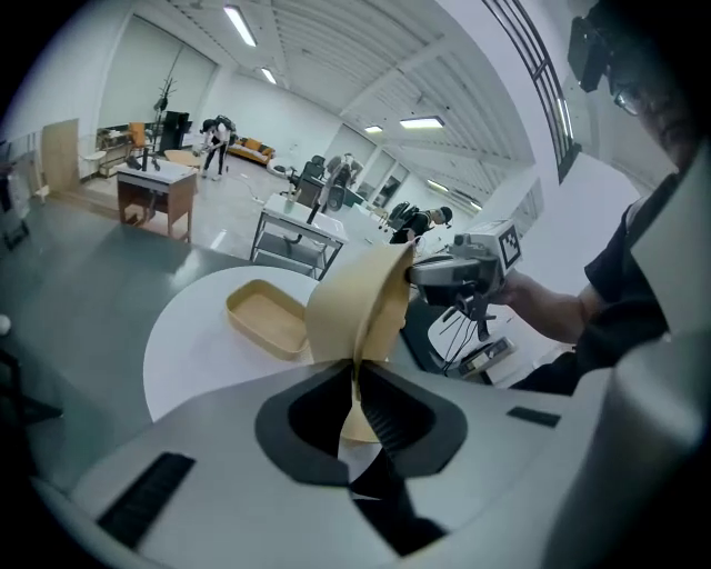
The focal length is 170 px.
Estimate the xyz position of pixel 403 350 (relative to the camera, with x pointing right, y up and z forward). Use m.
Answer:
(0.497, -0.695, 1.563)

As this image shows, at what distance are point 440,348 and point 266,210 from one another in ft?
5.753

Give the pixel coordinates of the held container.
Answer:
(361, 299)

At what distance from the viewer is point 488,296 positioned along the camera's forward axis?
0.228 meters

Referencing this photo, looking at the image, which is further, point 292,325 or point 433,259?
point 292,325

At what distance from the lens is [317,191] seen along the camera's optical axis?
118.69 inches

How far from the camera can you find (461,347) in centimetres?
119.8

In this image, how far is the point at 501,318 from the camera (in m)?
1.009

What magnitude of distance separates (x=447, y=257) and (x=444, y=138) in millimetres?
3988

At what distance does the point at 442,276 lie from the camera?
0.691ft

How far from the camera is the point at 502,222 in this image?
0.202 metres

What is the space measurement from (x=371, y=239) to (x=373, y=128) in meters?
3.170

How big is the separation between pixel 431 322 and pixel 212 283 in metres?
1.519

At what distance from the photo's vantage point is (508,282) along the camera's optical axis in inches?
8.10

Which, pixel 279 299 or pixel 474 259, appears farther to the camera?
pixel 279 299

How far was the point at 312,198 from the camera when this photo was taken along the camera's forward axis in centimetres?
309.3

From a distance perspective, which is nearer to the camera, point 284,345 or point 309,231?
point 284,345

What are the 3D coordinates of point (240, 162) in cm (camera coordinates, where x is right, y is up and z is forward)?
(-324.8, 339.7, 367.5)
